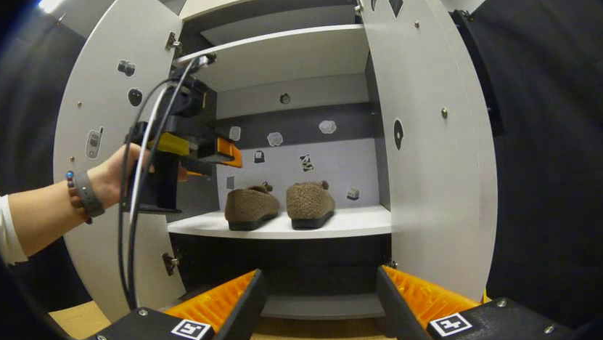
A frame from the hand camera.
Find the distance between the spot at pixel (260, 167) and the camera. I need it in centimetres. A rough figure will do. It's about 71 cm away.
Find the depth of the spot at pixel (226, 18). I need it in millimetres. That's 485 mm.
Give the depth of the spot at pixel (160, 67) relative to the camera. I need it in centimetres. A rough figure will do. 41 cm, roughly.
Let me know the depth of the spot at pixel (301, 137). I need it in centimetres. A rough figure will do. Roughly 69 cm from the viewpoint.
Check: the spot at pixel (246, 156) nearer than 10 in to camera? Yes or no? no
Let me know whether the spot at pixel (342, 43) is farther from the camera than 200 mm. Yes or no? yes
